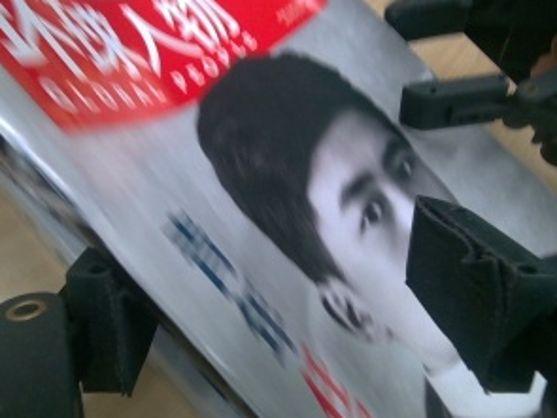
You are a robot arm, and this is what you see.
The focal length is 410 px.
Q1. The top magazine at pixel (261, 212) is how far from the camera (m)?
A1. Roughly 0.137 metres from the viewpoint.

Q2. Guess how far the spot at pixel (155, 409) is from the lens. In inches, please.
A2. Maybe 5.1 inches.

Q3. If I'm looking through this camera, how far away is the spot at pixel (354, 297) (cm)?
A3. 14.2 centimetres or so.

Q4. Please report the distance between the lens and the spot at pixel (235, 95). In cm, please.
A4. The spot at pixel (235, 95) sits about 15.2 centimetres away.

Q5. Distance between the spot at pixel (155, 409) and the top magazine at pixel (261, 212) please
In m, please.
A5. Best guess: 0.072 metres.

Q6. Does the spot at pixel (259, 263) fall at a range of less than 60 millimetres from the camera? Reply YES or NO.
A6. NO

